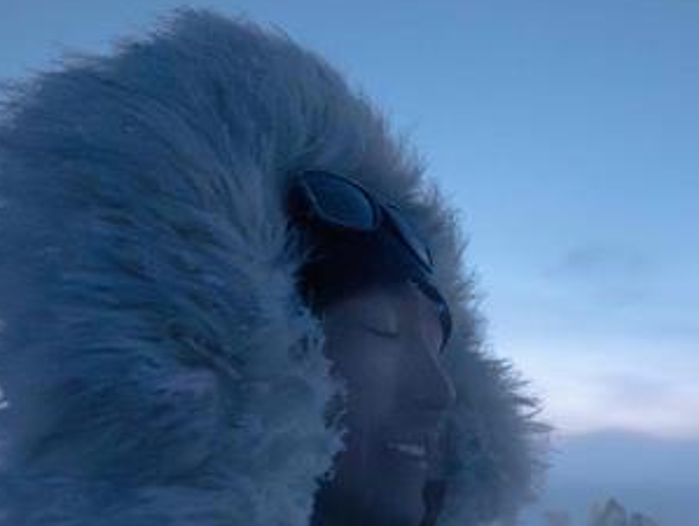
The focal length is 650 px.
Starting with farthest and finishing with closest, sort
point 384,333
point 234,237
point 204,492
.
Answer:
point 384,333 > point 234,237 > point 204,492

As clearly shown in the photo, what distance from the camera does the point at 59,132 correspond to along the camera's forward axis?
120 centimetres

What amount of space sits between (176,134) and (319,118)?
1.42 feet

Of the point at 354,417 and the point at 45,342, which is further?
the point at 354,417

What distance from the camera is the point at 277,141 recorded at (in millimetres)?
1447

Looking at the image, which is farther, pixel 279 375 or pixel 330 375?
pixel 330 375

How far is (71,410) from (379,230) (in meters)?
0.75

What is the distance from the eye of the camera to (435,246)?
1940 millimetres

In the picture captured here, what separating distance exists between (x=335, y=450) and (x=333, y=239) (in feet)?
1.57

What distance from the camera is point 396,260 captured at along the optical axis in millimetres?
1465

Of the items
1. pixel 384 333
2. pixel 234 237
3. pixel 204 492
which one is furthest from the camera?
pixel 384 333

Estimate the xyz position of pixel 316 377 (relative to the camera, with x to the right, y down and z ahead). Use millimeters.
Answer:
(-58, 211, 1173)

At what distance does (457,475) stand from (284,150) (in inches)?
41.8

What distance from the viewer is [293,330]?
1185mm

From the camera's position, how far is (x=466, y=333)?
6.44 ft

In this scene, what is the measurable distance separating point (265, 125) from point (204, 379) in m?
0.61

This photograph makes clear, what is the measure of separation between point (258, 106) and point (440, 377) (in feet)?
2.26

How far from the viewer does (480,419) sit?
189 centimetres

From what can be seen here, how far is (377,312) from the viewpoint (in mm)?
1402

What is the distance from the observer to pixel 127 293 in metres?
1.06

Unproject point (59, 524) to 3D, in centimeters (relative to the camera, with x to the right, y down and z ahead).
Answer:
(-41, 37, 91)

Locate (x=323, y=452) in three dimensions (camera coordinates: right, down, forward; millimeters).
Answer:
(-46, 339, 1124)

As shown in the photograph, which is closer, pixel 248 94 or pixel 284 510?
pixel 284 510
